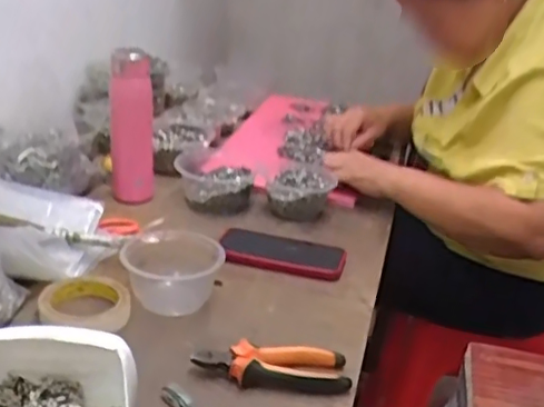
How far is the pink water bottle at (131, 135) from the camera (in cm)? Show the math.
Endpoints: (130, 47), (132, 203)
Real size ≈ 23.3 cm
Size in the image = √((132 - 130)² + (203 - 47)²) = 156 px
Focal length ≈ 650 px
Depth = focal length × real size / size in the image = 650 × 23.3 / 156 = 97.1 cm
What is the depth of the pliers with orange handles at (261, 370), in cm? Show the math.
Endpoints: (193, 363), (351, 379)
Real size ≈ 15.7 cm
Size in the image = √((351 - 193)² + (379 - 363)²) = 159 px
Depth = focal length × real size / size in the image = 650 × 15.7 / 159 = 64.2 cm
